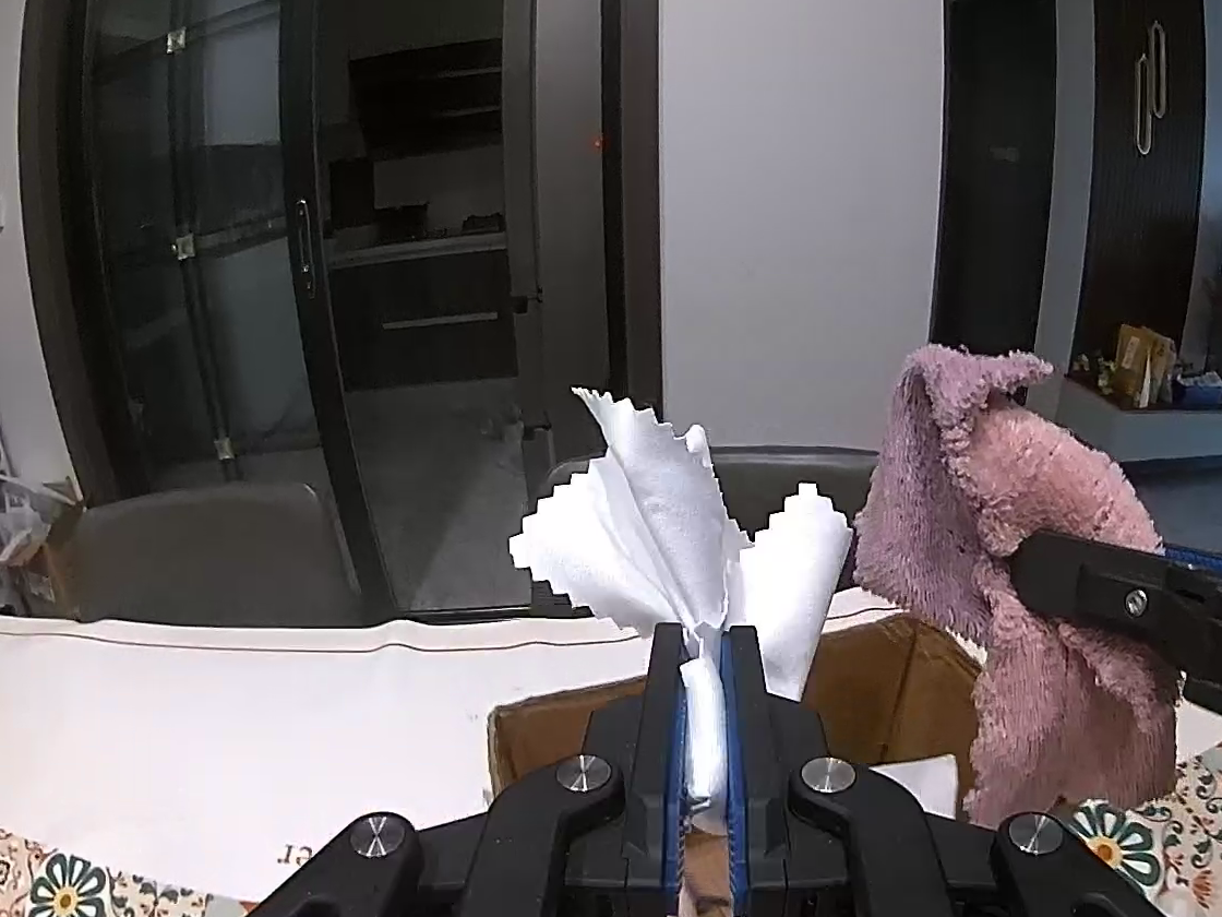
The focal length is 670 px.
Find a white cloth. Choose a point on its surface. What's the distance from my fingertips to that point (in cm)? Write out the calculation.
Where the fingertips would meet: at (702, 649), depth ≈ 13.1 cm
White cloth: at (635, 538), depth ≈ 13.6 cm
Ahead = object depth - fingertip depth = 13.6 - 13.1 = 0.5 cm
Right of the fingertips ≈ -1.4 cm
Down from the fingertips ≈ -2.2 cm
Total distance = √(ahead² + right² + down²) = √(0.5² + (-1.4)² + (-2.2)²) = 2.7 cm
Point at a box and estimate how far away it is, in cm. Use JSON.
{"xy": [889, 686], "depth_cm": 36.4}
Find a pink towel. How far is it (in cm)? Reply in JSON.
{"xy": [1071, 705], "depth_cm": 12.5}
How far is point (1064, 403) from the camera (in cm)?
236.5
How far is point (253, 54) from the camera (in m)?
0.973
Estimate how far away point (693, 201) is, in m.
1.205
